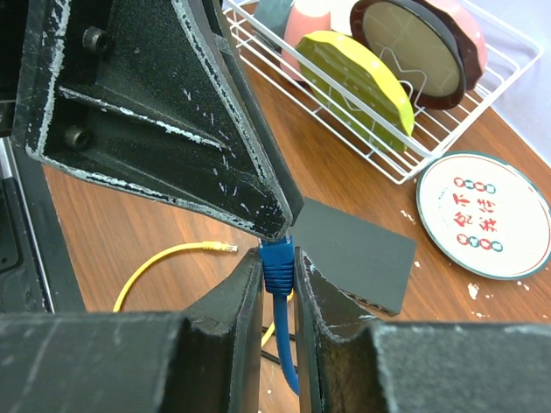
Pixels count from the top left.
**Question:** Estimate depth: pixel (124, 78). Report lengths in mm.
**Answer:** 101 mm

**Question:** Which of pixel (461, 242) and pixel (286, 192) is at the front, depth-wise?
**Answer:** pixel (286, 192)

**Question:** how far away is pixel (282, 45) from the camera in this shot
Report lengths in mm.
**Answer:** 467 mm

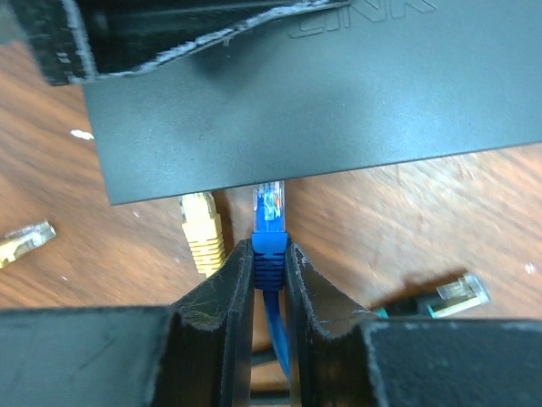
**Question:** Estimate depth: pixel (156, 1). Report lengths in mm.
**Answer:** 81 mm

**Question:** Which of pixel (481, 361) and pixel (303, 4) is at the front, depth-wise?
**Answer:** pixel (481, 361)

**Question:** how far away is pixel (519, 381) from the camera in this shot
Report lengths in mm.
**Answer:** 30 mm

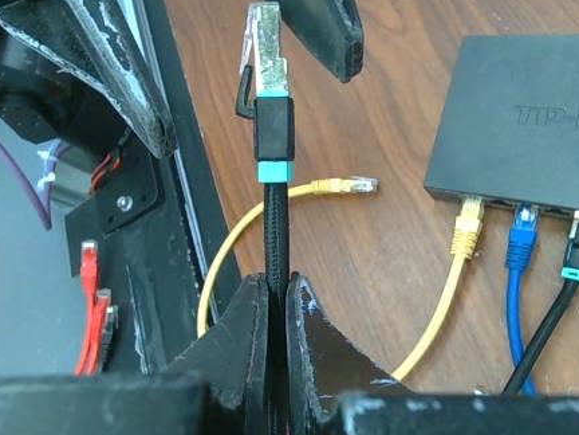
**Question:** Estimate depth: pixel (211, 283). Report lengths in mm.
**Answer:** 390 mm

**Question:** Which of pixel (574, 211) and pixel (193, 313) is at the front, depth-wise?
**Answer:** pixel (574, 211)

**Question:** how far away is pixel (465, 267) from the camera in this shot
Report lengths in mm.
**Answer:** 309 mm

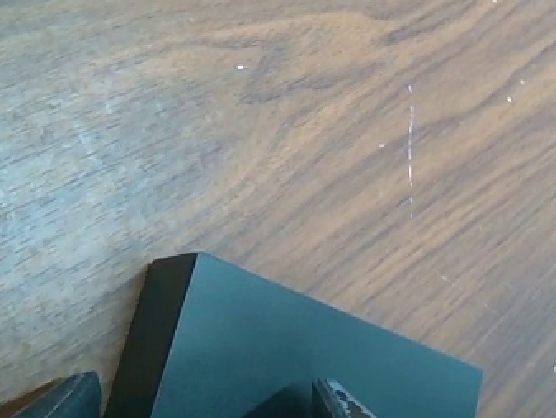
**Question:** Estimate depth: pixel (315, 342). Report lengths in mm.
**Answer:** 151 mm

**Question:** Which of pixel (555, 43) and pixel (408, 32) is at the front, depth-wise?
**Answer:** pixel (408, 32)

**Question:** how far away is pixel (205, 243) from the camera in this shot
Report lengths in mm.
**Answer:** 170 mm

